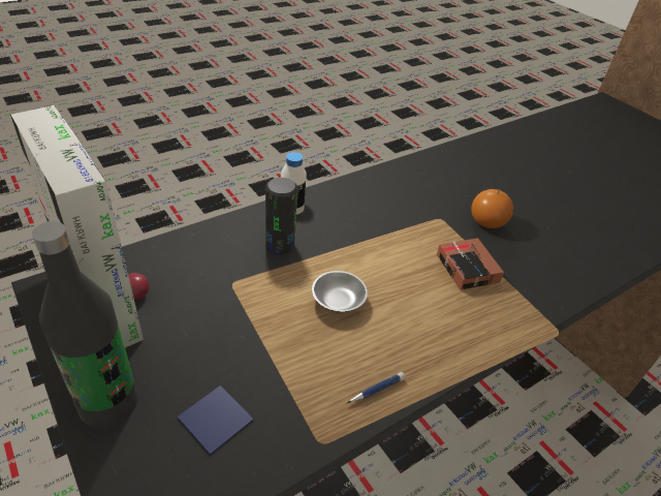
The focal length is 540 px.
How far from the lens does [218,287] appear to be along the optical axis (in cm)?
88.9

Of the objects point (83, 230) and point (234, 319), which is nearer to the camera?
point (83, 230)

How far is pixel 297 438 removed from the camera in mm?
703

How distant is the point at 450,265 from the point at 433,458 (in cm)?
93.7

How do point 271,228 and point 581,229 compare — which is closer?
point 271,228

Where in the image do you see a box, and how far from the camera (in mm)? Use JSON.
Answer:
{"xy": [469, 264], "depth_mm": 944}

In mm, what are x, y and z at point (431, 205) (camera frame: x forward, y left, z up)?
(1109, -206, 88)

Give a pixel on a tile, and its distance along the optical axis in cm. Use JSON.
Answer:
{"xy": [215, 419], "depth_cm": 71.1}

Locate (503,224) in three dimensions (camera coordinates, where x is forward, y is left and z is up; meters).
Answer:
(1.042, -0.332, 0.045)

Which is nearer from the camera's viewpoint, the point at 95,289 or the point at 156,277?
the point at 95,289

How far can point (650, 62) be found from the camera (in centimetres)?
145.7

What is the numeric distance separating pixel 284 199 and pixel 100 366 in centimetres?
38.8

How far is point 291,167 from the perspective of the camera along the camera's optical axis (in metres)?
0.99

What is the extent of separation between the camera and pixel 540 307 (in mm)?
918

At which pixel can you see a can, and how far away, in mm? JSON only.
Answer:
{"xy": [280, 215], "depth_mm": 898}

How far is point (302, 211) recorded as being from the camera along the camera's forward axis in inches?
41.55

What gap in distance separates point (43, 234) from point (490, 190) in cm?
79.3

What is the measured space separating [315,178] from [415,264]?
1.79 meters

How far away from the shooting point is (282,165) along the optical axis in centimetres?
276.1

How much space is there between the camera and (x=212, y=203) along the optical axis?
248.6 centimetres
